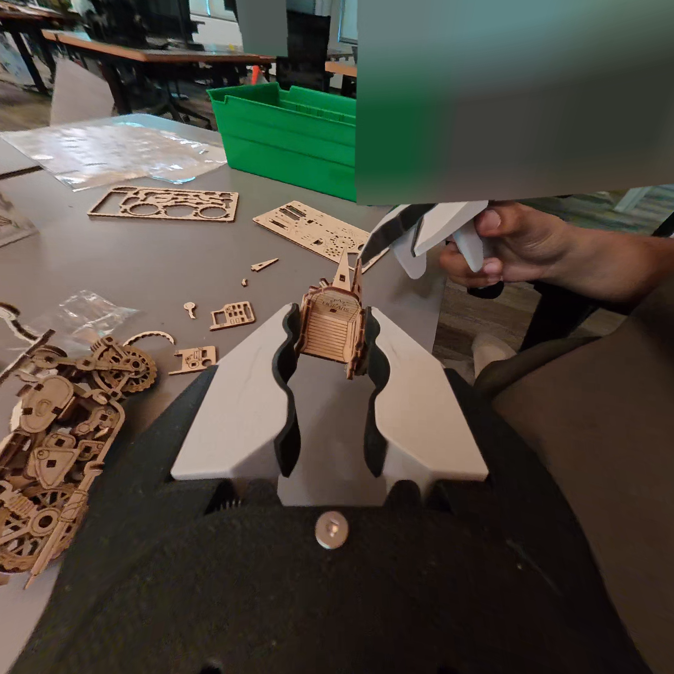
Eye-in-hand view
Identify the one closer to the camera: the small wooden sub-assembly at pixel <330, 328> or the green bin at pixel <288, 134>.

small wooden sub-assembly

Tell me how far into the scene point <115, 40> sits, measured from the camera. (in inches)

66.0

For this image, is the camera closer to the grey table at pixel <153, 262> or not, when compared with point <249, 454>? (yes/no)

No.

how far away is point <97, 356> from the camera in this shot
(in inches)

6.9

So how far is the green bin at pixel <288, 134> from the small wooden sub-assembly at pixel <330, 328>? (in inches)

16.0

